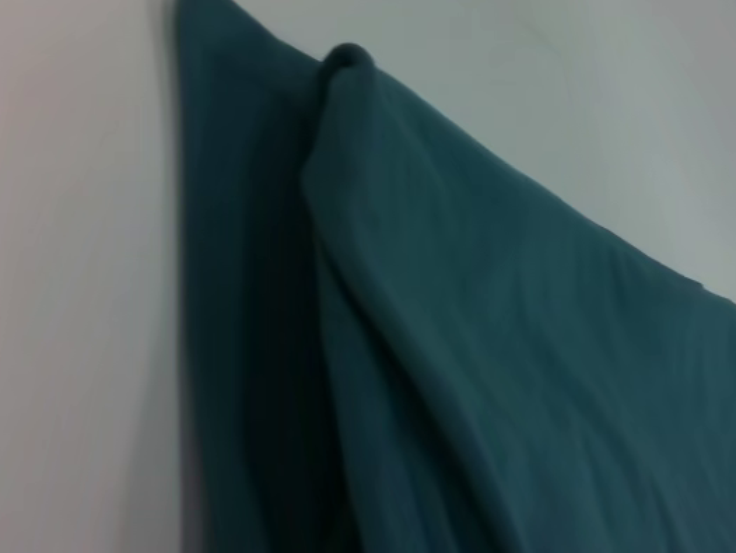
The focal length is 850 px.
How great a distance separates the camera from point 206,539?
176mm

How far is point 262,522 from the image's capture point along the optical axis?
0.184 m

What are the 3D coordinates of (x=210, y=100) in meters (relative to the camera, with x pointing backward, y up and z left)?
(-0.226, 0.047, 0.042)

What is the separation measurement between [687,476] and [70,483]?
0.887 ft

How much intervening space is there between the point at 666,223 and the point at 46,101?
38.3 cm

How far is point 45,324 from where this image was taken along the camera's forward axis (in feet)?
0.542

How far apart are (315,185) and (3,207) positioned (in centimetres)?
8.8

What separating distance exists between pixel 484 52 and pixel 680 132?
0.878ft

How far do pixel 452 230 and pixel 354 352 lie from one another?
0.087 metres

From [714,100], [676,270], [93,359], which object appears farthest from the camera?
[714,100]

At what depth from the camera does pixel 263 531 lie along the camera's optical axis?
0.184 m

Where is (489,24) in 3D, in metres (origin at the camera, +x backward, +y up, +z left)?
(-0.399, 0.118, -0.057)

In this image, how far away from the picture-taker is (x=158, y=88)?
0.214m

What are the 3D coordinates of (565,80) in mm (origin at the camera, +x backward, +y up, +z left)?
(-450, 104, -104)

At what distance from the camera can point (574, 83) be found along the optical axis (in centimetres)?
45.8

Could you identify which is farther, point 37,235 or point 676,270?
point 676,270

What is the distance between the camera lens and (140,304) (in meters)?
0.184

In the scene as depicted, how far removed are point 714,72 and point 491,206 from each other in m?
0.554

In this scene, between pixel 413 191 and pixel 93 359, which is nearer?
pixel 93 359

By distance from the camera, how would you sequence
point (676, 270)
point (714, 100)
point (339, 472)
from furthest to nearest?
point (714, 100) > point (676, 270) > point (339, 472)

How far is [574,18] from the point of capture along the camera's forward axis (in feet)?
1.661

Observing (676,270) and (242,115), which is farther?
(676,270)

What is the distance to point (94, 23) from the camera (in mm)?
206
